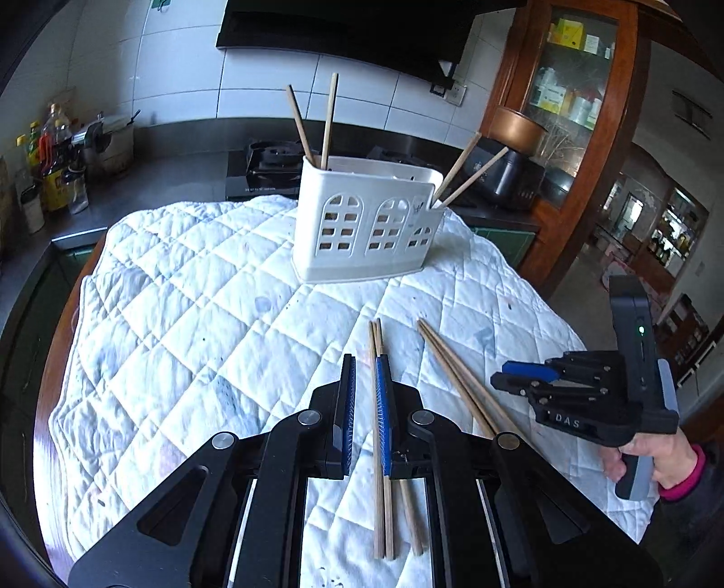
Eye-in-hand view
The cloth near 190,290 sits 28.3 cm from the camera.
The cloth near 190,290 and the black cooker near 502,177 sit about 99.6 cm from each other.
In camera coordinates, the black cooker near 502,177 has a depth of 85.7 cm.
Between the surface at 321,460 and the stove near 267,168, the lens is nearest to the surface at 321,460.
Measured from the camera, the farther of the surface at 370,92 and the white utensil holder near 369,224 is the surface at 370,92.
